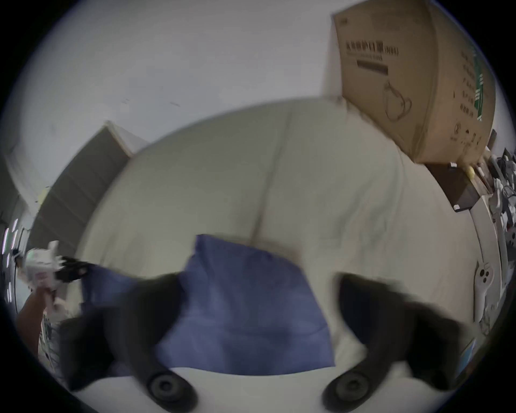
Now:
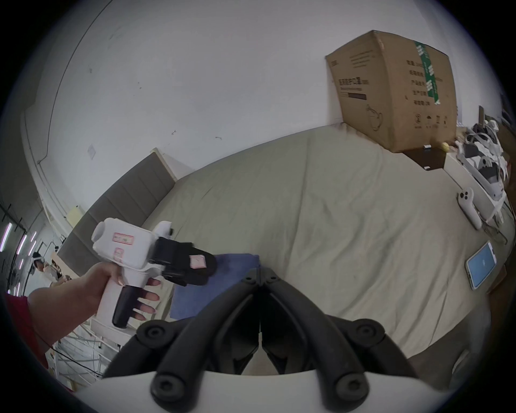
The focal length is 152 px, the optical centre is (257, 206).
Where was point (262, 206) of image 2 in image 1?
[188, 238]
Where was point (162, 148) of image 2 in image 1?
[114, 120]
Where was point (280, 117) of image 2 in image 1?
[256, 79]
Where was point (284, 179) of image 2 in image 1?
[233, 184]
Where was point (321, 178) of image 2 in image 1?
[295, 196]
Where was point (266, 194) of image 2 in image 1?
[199, 211]
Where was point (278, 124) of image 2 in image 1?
[253, 88]
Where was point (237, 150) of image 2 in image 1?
[197, 118]
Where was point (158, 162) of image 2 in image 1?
[109, 137]
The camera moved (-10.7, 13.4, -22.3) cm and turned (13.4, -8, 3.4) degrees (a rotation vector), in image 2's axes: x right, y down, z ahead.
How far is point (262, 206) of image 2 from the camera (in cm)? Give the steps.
Match in image 1: (188, 238)
Lens distortion: too large to triangulate
Depth by eye: about 49.4 cm
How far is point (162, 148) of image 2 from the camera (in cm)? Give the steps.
Match in image 1: (114, 120)
Lens distortion: too large to triangulate
Depth by eye: about 115.0 cm
